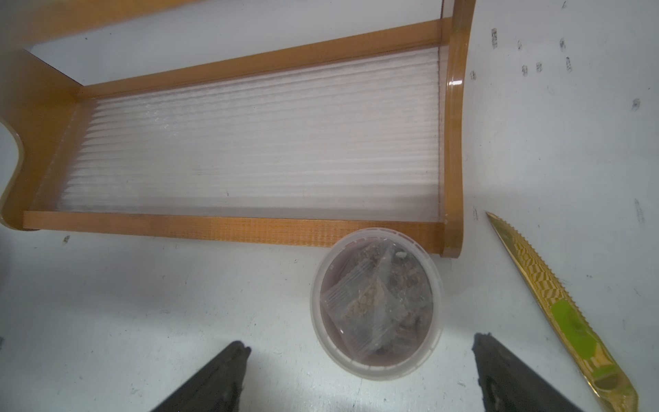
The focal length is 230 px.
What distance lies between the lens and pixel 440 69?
0.21m

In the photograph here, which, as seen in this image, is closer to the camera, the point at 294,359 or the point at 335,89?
the point at 294,359

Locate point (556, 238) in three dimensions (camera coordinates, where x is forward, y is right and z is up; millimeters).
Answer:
(166, 153, -16)

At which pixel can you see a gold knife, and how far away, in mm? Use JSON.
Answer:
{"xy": [556, 310], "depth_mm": 153}

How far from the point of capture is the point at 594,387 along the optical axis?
0.452 ft

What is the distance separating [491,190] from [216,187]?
0.26m

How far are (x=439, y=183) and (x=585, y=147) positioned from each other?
0.11m

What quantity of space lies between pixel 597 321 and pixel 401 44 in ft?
0.85

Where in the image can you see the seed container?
(378, 307)

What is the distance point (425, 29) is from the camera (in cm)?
22.4

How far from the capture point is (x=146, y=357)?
21.5 centimetres

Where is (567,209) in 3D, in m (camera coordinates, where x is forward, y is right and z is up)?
(0.169, 0.164, 0.003)

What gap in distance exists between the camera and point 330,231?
185 millimetres

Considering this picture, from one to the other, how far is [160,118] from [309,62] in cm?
19.9

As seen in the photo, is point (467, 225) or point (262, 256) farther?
point (262, 256)

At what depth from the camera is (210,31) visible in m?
0.31

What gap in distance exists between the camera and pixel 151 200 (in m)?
0.26

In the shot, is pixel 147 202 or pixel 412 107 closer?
pixel 412 107

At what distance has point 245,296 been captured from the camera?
20.9 cm
